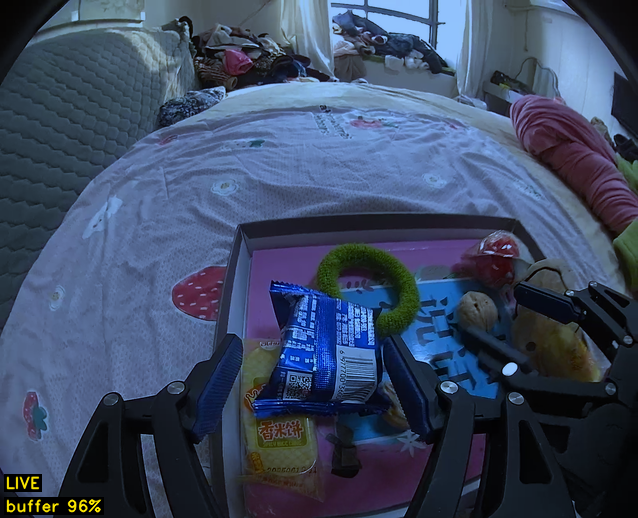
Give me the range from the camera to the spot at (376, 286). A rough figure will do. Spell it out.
nineteen centimetres
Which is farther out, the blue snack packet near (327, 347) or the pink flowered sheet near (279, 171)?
the pink flowered sheet
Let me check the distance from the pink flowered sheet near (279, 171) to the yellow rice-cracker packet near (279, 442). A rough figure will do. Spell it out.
twenty-nine centimetres
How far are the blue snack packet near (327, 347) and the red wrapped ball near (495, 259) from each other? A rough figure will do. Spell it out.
fifteen centimetres
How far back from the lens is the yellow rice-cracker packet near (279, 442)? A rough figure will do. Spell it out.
ten centimetres
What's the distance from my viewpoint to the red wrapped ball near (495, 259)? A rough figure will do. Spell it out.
sixteen centimetres
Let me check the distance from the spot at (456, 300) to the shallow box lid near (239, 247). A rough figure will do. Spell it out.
eighteen centimetres
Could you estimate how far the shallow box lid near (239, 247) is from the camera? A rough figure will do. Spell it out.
nineteen centimetres
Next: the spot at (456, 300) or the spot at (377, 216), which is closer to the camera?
the spot at (456, 300)
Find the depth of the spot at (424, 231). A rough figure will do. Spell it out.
twenty-two centimetres
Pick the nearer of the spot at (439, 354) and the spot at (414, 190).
the spot at (439, 354)
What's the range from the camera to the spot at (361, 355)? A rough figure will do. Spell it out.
twelve centimetres
